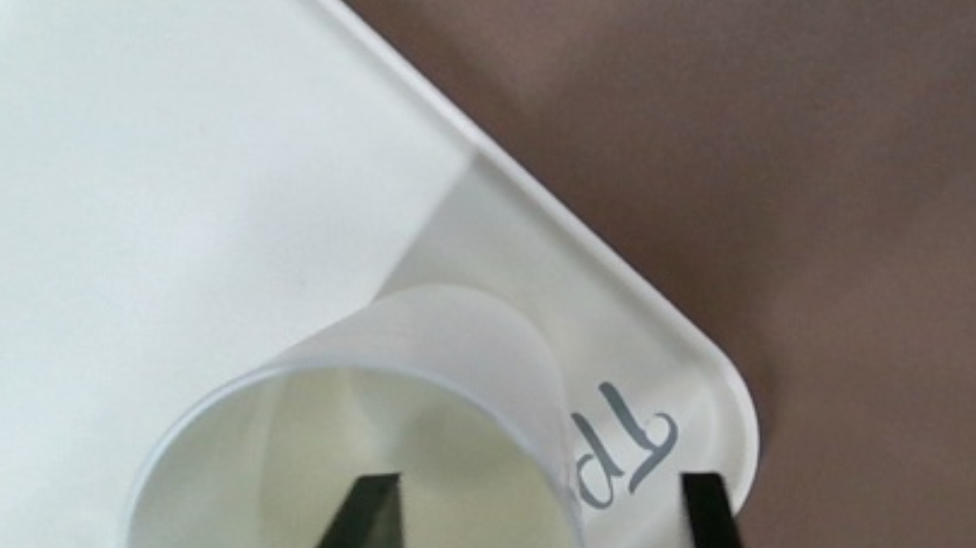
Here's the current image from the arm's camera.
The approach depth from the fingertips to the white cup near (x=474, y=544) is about two inches.
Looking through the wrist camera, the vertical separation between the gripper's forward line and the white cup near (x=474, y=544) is one inch down.
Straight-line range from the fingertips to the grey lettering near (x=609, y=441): three inches.
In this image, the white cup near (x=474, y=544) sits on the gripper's left.
